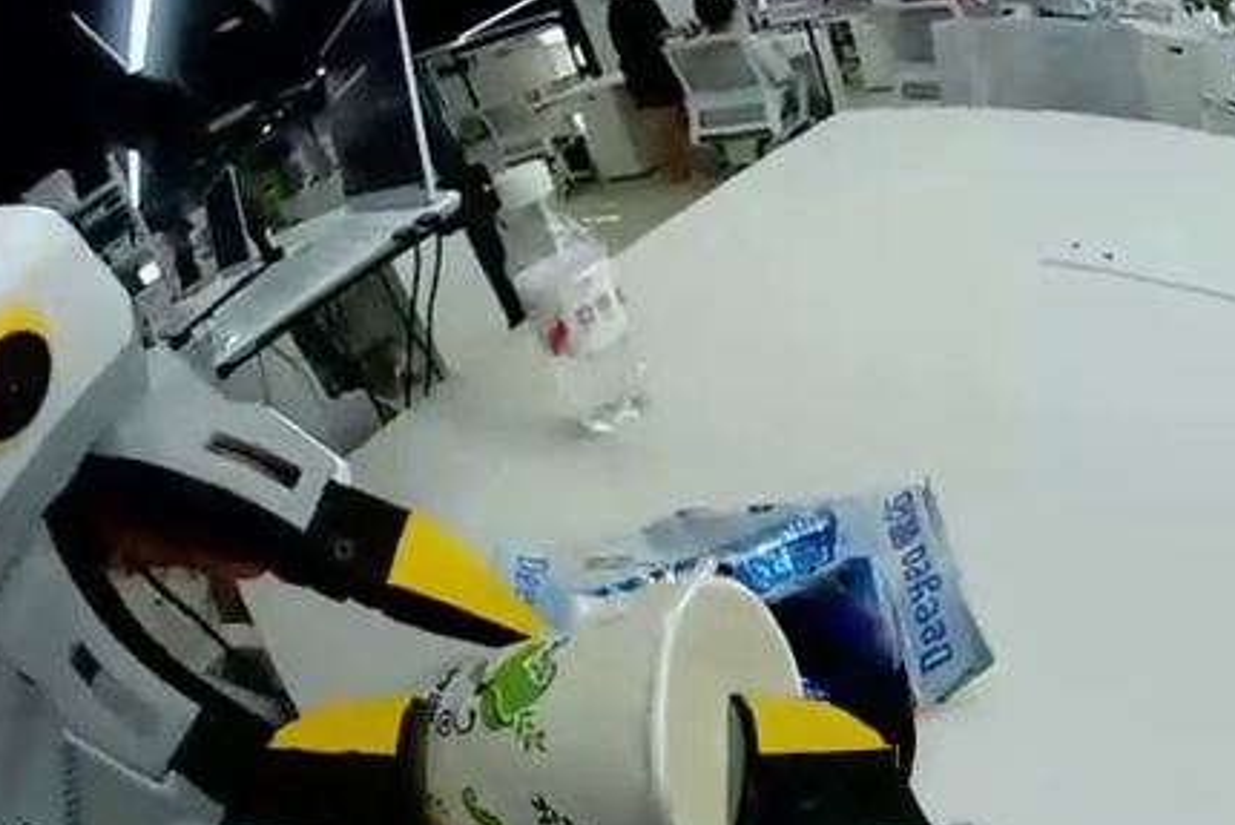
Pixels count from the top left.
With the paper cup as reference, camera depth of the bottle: farther.
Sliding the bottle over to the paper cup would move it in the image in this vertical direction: down.
